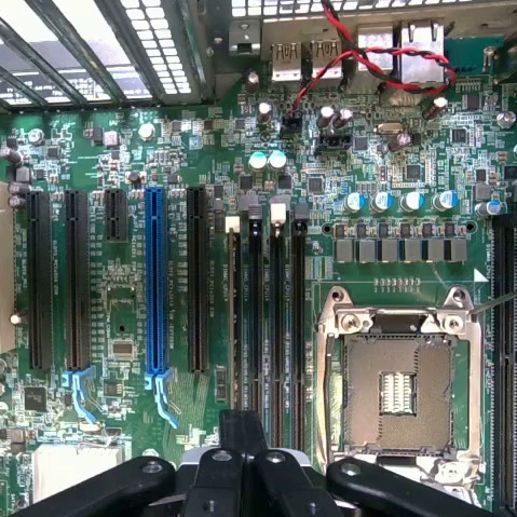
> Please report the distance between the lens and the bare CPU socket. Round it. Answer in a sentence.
Along the camera's viewing axis, the bare CPU socket is 0.20 m out.
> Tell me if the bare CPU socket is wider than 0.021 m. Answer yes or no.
Yes
